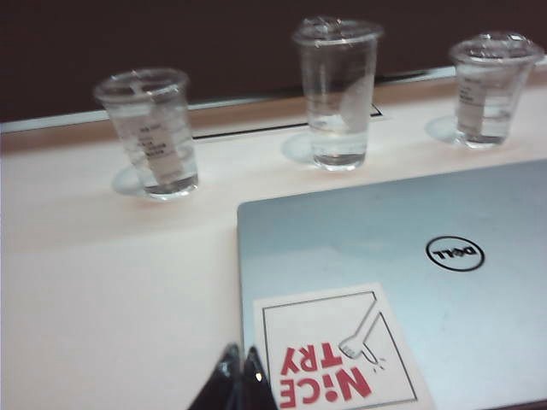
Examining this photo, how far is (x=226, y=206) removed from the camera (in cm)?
41.6

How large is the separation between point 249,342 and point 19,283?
0.232 m

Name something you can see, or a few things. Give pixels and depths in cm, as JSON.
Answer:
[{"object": "laptop", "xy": [411, 283], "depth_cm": 27.3}]

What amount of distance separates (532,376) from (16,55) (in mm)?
753

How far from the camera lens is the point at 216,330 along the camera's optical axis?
278 mm

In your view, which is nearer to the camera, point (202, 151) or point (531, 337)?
point (531, 337)

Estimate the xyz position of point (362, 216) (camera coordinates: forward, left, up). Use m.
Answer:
(0.343, -0.073, -0.009)

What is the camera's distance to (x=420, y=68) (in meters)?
0.687

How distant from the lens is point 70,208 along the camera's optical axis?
0.444m

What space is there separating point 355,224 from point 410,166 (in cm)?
15.7

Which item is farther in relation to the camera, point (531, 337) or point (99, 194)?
point (99, 194)

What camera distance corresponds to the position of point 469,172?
15.25 inches

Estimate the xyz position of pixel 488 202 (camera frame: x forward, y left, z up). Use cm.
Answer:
(34.4, -18.3, 0.4)

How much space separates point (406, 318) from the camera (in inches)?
9.81

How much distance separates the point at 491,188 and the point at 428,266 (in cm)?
13.0

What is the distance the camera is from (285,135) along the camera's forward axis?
563 millimetres

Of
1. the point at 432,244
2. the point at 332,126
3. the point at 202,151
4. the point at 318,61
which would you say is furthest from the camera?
the point at 202,151

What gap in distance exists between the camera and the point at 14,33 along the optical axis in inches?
23.14
